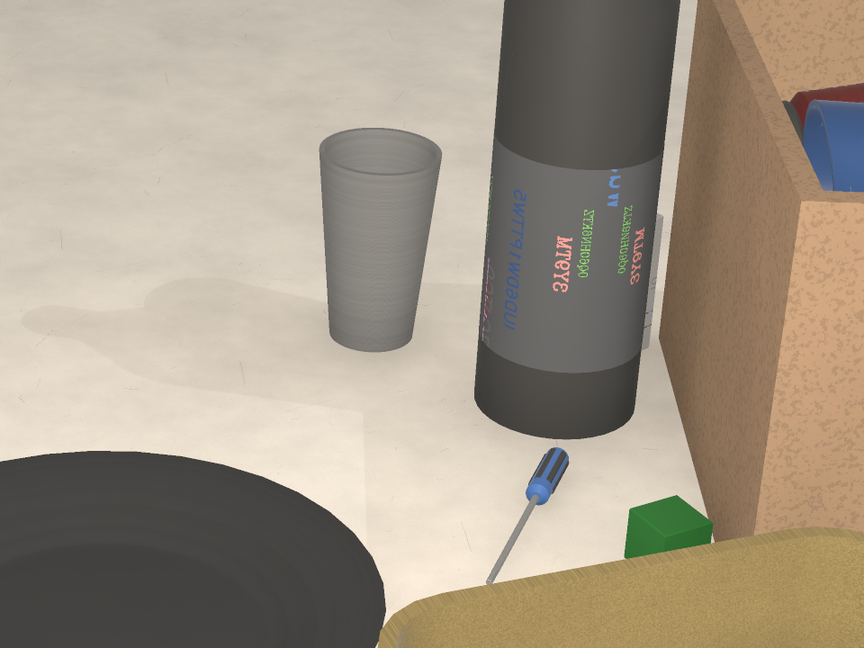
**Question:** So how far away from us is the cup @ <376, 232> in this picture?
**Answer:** 1.29 m

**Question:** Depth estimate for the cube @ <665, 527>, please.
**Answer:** 1.13 m

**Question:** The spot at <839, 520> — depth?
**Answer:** 1.08 m

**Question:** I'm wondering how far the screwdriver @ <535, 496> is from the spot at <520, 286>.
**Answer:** 0.11 m

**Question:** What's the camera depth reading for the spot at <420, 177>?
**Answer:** 1.28 m

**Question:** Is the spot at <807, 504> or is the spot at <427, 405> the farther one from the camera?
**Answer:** the spot at <427, 405>

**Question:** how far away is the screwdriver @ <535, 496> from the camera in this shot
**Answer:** 1.19 m

